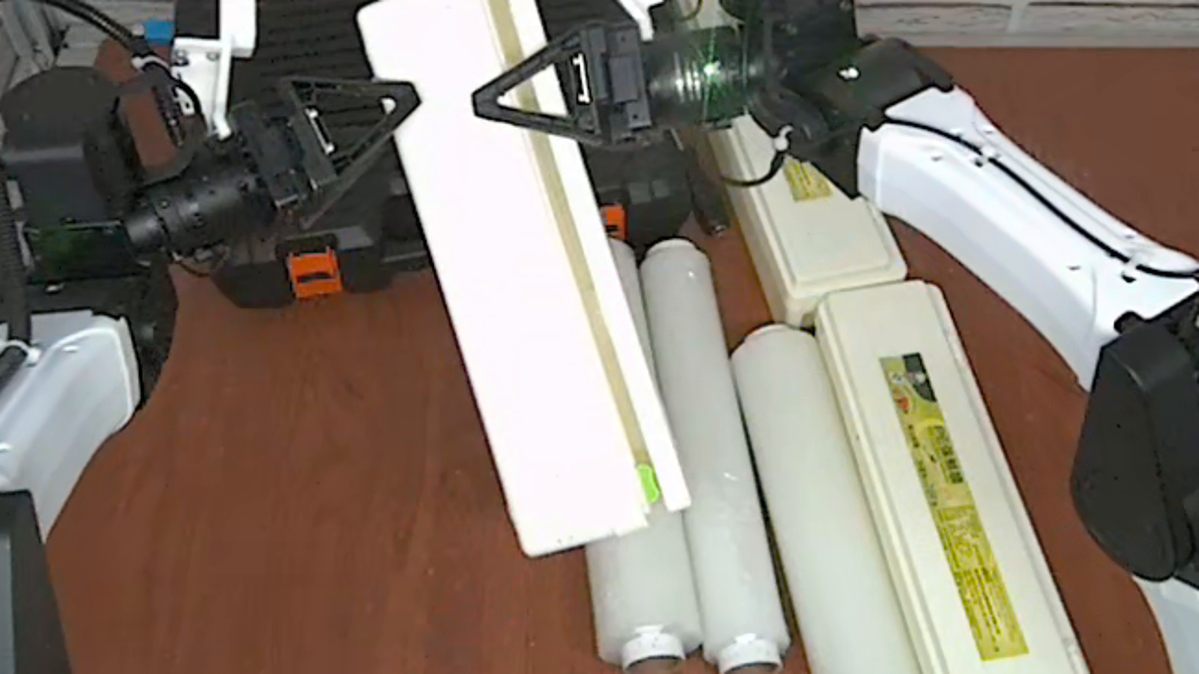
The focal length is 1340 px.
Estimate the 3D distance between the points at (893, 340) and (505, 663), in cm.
34.1
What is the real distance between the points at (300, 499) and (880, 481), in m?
0.407
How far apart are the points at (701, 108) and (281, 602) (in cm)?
44.2
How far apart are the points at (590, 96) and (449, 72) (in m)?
0.090
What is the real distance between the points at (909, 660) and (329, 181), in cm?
46.0
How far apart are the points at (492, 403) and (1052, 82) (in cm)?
68.1
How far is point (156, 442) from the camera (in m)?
0.971
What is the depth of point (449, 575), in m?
0.907
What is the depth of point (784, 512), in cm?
90.8
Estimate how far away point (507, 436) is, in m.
0.771
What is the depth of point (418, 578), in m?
0.914
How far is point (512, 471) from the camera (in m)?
0.769
